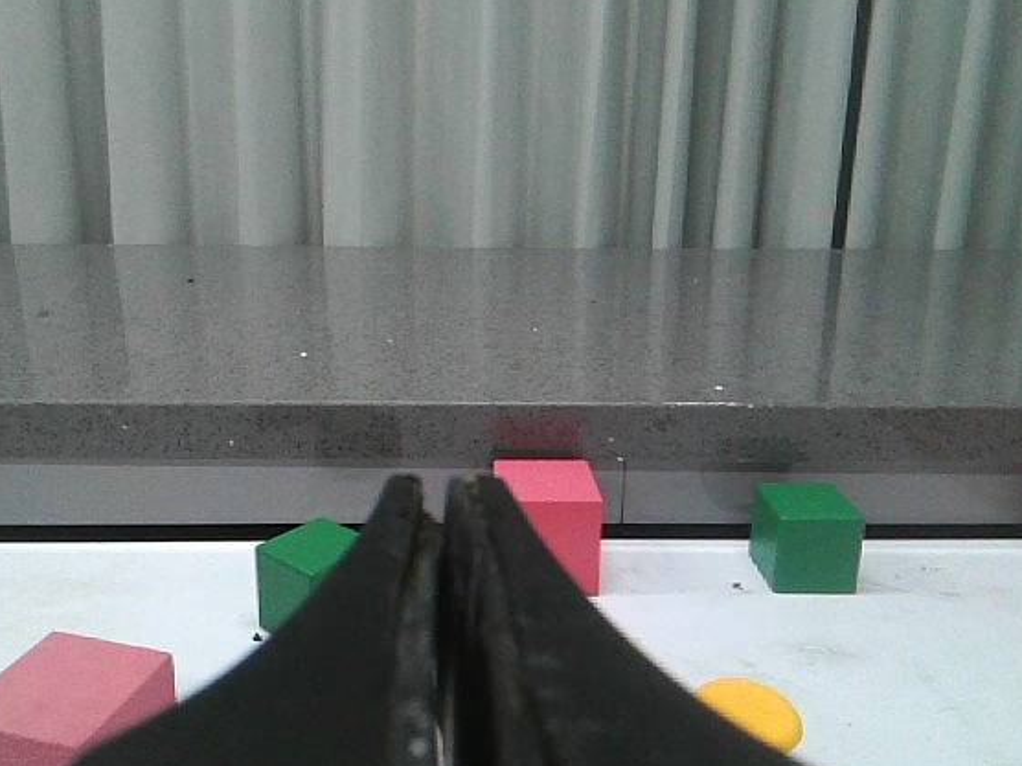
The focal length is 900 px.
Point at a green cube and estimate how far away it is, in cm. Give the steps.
Location: (807, 528)
Edge pixels: (807, 484), (807, 592)
Span in pixels = 592 - 484 = 108 px
True span ≈ 6.4 cm
Distance from the camera = focal length × true span / span in pixels = 900 × 6.4 / 108 = 53.3 cm
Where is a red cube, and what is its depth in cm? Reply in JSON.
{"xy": [72, 693], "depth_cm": 34.3}
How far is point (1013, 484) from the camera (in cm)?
58.4
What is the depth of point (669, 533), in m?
0.594
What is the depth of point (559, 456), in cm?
57.8
